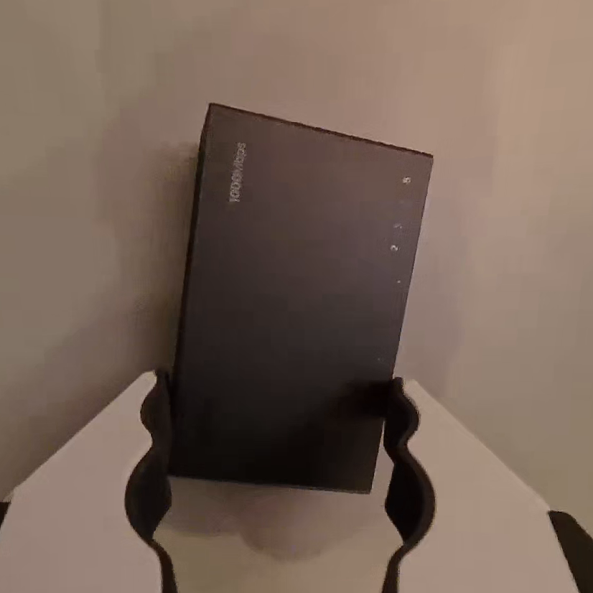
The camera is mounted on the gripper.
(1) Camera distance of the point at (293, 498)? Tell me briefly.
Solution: The point at (293, 498) is at a depth of 16.1 cm.
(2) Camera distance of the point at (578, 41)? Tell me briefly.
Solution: The point at (578, 41) is at a depth of 17.9 cm.
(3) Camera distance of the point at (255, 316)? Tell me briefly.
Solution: The point at (255, 316) is at a depth of 13.5 cm.
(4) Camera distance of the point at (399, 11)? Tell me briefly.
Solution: The point at (399, 11) is at a depth of 17.1 cm.
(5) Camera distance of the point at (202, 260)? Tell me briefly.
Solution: The point at (202, 260) is at a depth of 13.3 cm.
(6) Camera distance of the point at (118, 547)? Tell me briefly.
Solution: The point at (118, 547) is at a depth of 7.6 cm.
